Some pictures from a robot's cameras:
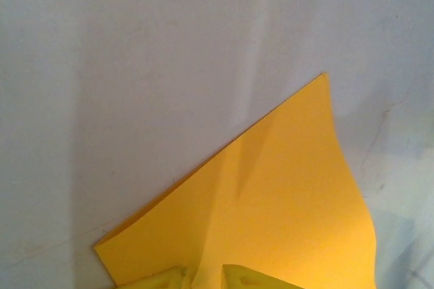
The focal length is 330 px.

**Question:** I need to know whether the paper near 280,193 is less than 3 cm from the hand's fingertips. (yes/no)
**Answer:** No

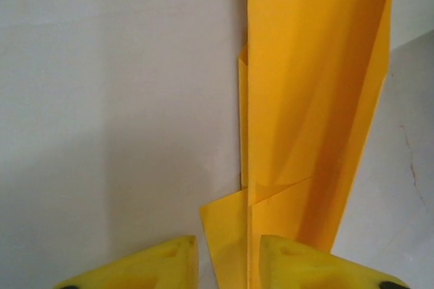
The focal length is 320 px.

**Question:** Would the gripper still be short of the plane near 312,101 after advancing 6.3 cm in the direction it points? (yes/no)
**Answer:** No

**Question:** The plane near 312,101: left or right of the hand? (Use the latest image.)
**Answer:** Right

